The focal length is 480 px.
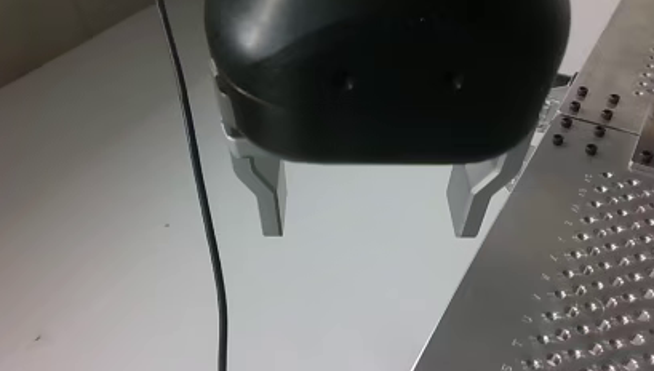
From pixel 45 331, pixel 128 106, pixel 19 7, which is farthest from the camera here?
pixel 19 7

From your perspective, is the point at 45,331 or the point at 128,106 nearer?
the point at 45,331

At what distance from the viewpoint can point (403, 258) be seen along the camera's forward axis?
48.09 inches

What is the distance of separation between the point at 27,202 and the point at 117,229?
347 mm

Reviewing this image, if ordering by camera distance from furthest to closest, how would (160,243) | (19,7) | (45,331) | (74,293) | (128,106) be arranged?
(19,7) → (128,106) → (160,243) → (74,293) → (45,331)

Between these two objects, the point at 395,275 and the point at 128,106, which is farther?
the point at 128,106

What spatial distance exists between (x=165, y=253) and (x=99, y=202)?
33.1cm

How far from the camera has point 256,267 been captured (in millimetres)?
1244

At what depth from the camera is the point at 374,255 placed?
1.239m

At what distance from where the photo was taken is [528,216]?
38.8 cm

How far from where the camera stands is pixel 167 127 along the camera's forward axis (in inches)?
68.06

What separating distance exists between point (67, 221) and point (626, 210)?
143.1 cm

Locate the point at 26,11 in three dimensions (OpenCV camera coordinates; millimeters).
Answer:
(-1247, -720, 2056)

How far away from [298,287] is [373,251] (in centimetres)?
21.3

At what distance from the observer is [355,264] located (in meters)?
1.222

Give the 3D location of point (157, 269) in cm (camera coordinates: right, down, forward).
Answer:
(-43.7, 21.7, 125.8)

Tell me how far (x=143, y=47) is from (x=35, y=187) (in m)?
0.904

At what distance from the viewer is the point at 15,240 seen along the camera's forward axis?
4.525 feet

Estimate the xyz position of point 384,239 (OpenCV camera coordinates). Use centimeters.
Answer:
(15.2, 14.1, 127.3)

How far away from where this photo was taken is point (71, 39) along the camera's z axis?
2254 mm

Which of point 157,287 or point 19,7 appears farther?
point 19,7

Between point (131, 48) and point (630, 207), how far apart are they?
2211 mm

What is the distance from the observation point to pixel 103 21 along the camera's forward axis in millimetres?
2360
